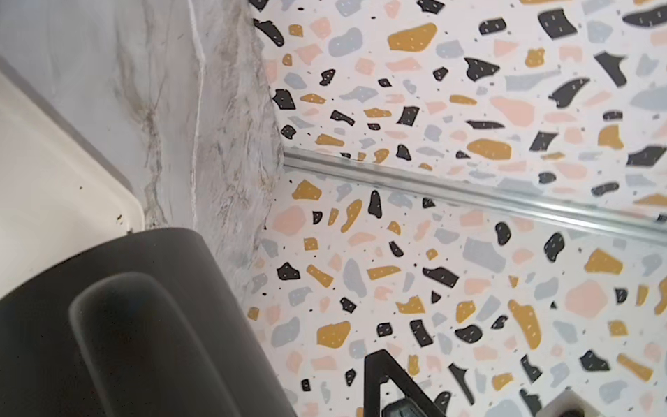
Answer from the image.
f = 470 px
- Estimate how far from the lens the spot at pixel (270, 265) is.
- ~86.4 cm
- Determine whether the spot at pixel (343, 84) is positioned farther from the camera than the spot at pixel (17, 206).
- yes
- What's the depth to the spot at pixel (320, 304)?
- ~84.6 cm
